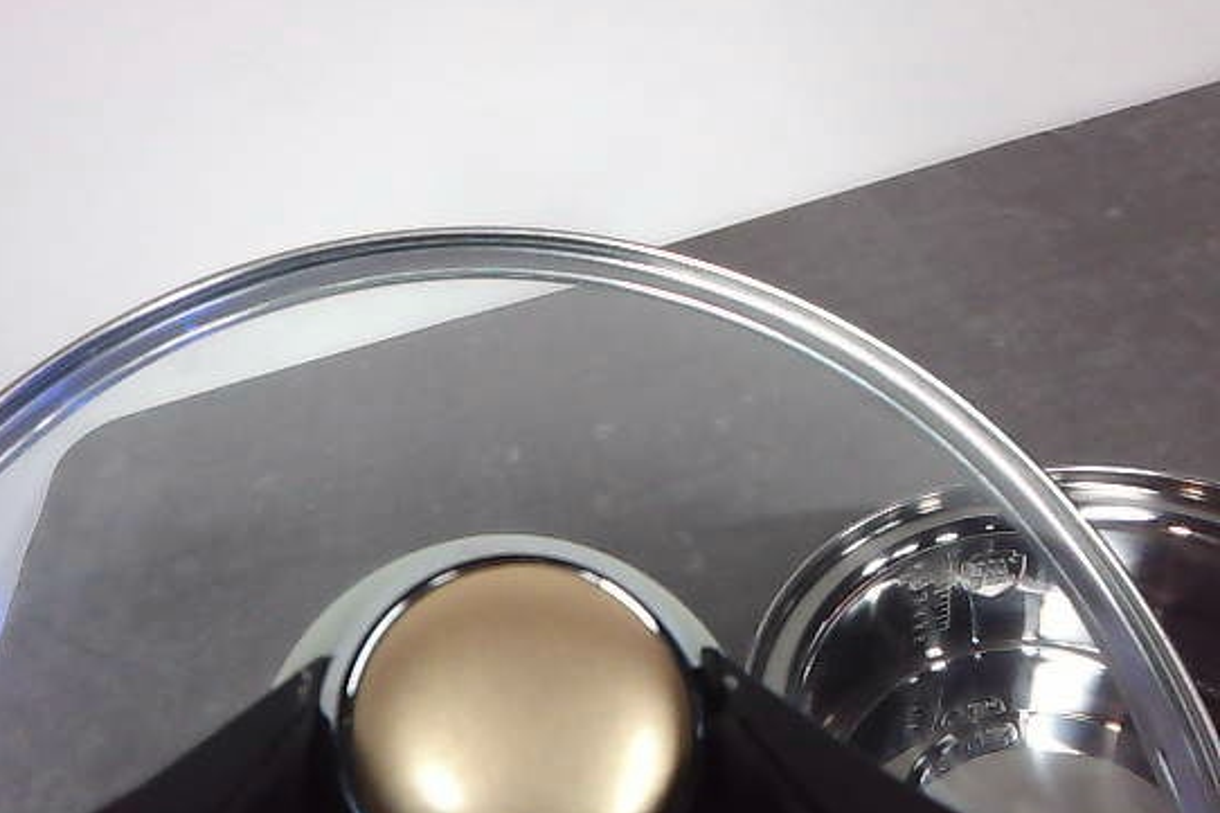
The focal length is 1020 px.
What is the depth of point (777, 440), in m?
0.67
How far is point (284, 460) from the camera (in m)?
0.79
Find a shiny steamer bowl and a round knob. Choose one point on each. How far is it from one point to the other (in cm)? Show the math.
Shiny steamer bowl: at (921, 636), depth ≈ 40.3 cm
Round knob: at (523, 724), depth ≈ 10.5 cm
Difference across the image ≈ 16.3 cm
Depth difference = 40.3 - 10.5 = 29.8 cm
Total distance = √(difference across the image² + depth difference²) = √(16.3² + 29.8²) = 34.0 cm
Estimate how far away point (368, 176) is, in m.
0.77
